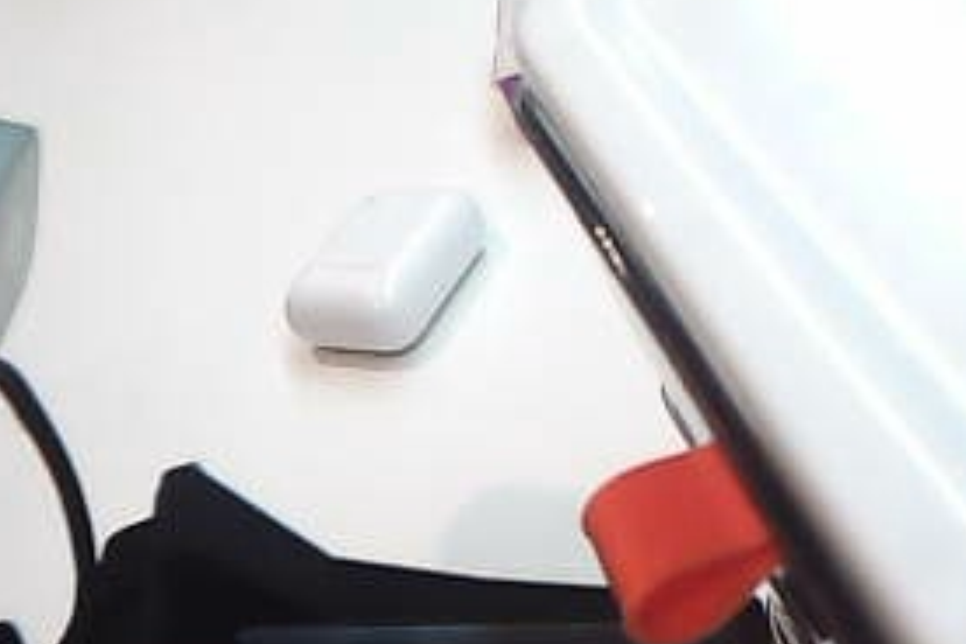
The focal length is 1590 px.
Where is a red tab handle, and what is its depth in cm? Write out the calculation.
Location: (680, 537)
Edge pixels: (641, 468), (719, 624)
Apparent size = √((719 − 641)² + (624 − 468)²) = 174 px
Real size ≈ 1.6 cm
Depth = focal length × real size / apparent size = 1590 × 1.6 / 174 = 14.6 cm
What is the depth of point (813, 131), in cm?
14.5
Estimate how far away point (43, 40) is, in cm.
73.2
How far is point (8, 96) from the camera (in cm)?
69.2
